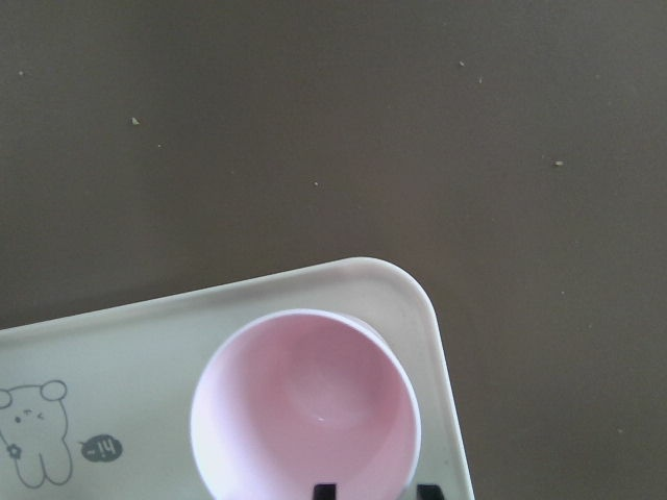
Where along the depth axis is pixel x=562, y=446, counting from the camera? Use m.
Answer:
About 0.220 meters
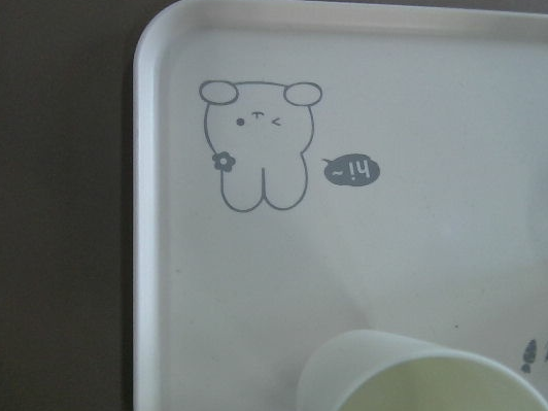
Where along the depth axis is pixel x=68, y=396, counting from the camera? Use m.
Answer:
About 0.211 meters
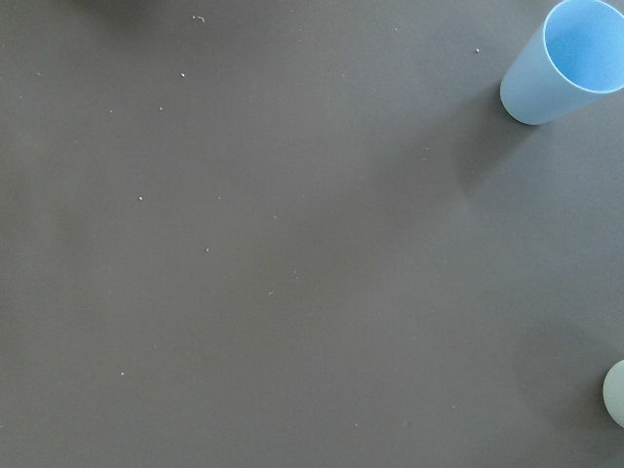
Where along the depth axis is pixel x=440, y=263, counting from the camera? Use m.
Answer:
About 0.371 meters
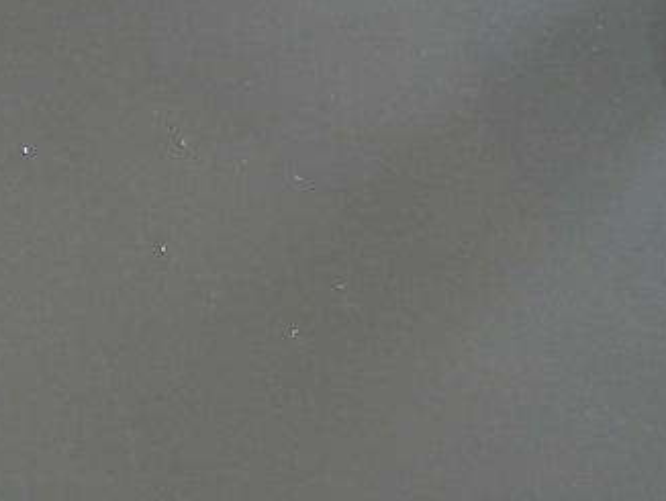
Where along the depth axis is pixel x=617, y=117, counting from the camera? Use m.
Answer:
About 0.389 meters
